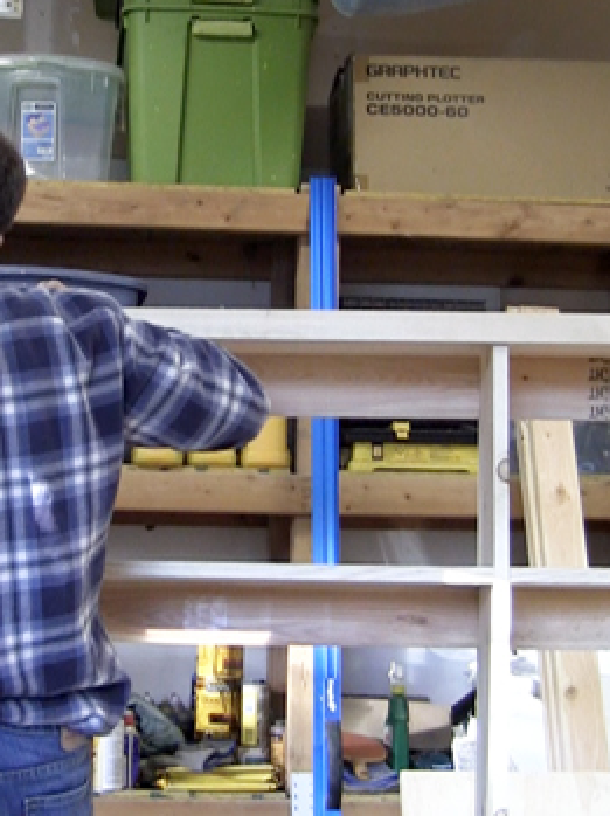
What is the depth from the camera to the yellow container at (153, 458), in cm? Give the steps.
Edges: (129, 457), (184, 459)
Real size across the view ≈ 11.6 cm
Size in the image = √((184 - 129)² + (459 - 457)²) = 55 px
Focal length ≈ 1310 px
Depth = focal length × real size / size in the image = 1310 × 11.6 / 55 = 276.3 cm
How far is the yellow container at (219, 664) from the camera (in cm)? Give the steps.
Edges: (195, 664), (243, 664)
Real size across the view ≈ 11.2 cm
Size in the image = 243 - 195 = 48 px
Depth = focal length × real size / size in the image = 1310 × 11.2 / 48 = 305.7 cm
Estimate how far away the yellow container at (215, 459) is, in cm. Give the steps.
Edges: (185, 460), (238, 458)
Real size across the view ≈ 11.5 cm
Size in the image = √((238 - 185)² + (460 - 458)²) = 53 px
Depth = focal length × real size / size in the image = 1310 × 11.5 / 53 = 284.2 cm
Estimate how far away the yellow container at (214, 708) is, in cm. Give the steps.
Edges: (216, 678), (216, 740)
Real size across the view ≈ 14.1 cm
Size in the image = 740 - 678 = 62 px
Depth = focal length × real size / size in the image = 1310 × 14.1 / 62 = 297.9 cm
